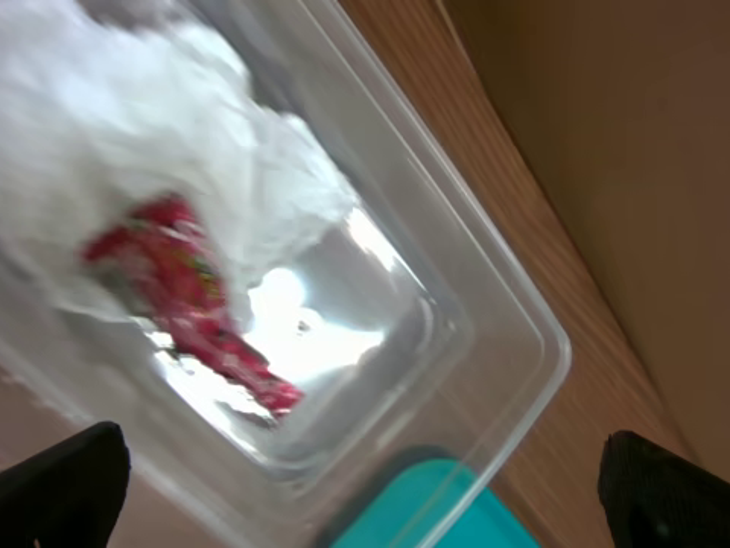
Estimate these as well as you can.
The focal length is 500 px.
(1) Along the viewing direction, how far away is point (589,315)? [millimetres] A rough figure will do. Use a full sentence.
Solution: Point (589,315) sits 416 mm from the camera.
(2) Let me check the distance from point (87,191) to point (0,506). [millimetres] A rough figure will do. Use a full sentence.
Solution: The actual distance between point (87,191) and point (0,506) is close to 220 mm.
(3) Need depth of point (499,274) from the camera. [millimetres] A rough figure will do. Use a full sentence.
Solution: From the lens, point (499,274) is about 268 mm away.
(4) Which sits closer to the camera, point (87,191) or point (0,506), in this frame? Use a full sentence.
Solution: Of the two, point (87,191) and point (0,506), the one nearest the camera is point (0,506).
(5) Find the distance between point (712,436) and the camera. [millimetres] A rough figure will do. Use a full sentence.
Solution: Looking through the camera, point (712,436) is about 432 mm away.
